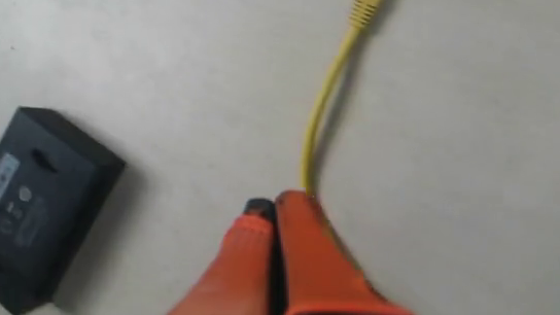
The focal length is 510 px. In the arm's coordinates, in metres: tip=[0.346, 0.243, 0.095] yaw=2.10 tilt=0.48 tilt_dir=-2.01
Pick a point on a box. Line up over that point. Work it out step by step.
Box: at (29, 206)
Spot straight below the gripper: (339, 184)
Offset right in the image ≈ -0.143 m
Offset up in the image ≈ -0.014 m
Image right, in the arm's axes = (cos(yaw), sin(yaw)) = (cos(2.10), sin(2.10)) = (-0.505, 0.863)
Image up, in the arm's axes = (-sin(yaw), cos(yaw)) = (-0.863, -0.505)
Move = offset right · image right + offset up · image up = -0.143 · (-0.505, 0.863) + (-0.014) · (-0.863, -0.505) = (0.084, -0.116) m
Goal = tip + move = (0.346, 0.243) + (0.084, -0.116) = (0.430, 0.127) m
Length of the move = √(0.084² + (-0.116)²) = 0.143 m
Already lined up (within 0.02 m)? 0.143 ≥ 0.02, so no
